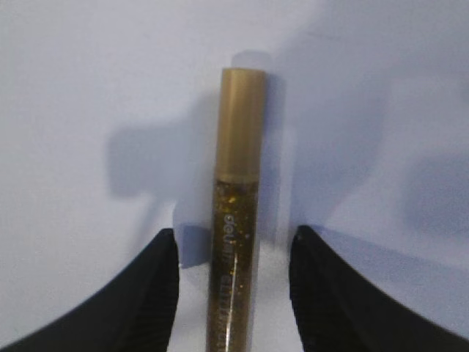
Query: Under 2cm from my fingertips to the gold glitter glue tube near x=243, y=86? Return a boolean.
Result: false
